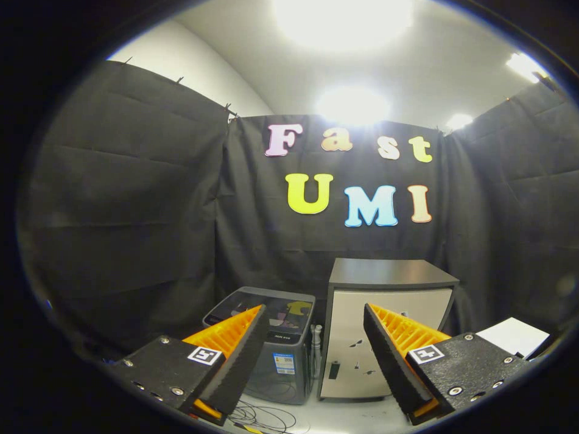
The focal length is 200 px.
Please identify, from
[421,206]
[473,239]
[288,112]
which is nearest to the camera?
[473,239]

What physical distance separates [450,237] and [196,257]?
1682 mm

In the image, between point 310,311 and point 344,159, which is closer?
point 310,311

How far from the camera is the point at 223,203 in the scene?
1292 mm

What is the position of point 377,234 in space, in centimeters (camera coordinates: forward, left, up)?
(120.4, -57.2, -13.0)

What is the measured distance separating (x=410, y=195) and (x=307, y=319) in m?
1.150

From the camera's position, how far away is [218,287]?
1210 mm

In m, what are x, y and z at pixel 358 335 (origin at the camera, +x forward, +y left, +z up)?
(0.446, -0.181, -0.385)

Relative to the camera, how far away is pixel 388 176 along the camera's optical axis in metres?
1.263

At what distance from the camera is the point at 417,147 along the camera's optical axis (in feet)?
4.183

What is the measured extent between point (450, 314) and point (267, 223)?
4.724ft

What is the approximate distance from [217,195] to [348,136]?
1.081 metres

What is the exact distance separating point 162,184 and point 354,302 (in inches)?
41.57

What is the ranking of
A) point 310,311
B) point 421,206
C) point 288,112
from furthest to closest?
point 288,112, point 421,206, point 310,311

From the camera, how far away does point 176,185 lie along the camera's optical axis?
0.985 metres

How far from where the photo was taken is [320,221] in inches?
51.00

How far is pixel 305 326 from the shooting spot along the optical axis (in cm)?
58.7

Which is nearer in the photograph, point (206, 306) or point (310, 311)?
point (310, 311)

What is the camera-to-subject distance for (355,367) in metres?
0.447

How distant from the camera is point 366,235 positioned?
1.219 metres

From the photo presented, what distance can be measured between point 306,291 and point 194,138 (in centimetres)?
134.8

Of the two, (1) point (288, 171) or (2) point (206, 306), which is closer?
(2) point (206, 306)

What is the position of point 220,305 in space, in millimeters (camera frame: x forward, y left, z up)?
(718, 302, -409)
